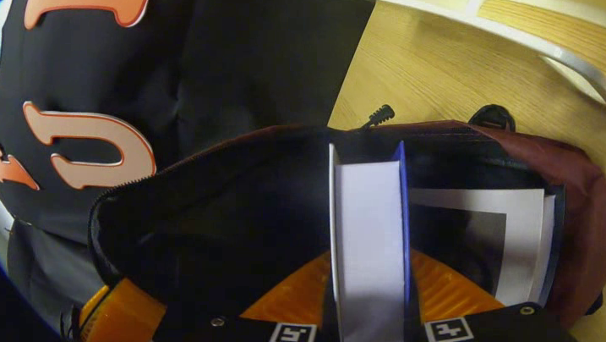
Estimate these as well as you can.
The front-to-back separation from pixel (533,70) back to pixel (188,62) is 9.1 in.
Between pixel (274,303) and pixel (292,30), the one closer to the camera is pixel (274,303).
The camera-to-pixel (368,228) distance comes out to 4.4 in.
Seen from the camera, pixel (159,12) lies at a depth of 11.8 in.
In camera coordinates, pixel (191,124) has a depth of 18.8 in.
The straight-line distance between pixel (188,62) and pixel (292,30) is 7.4 in.
